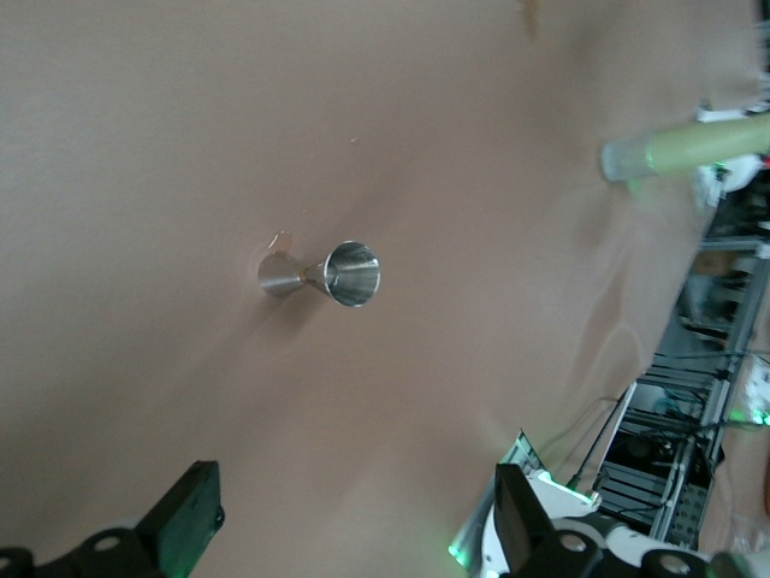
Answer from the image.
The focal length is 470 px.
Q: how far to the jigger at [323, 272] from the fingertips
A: 214 mm.
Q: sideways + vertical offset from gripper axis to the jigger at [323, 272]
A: Left 41 mm, up 61 mm.
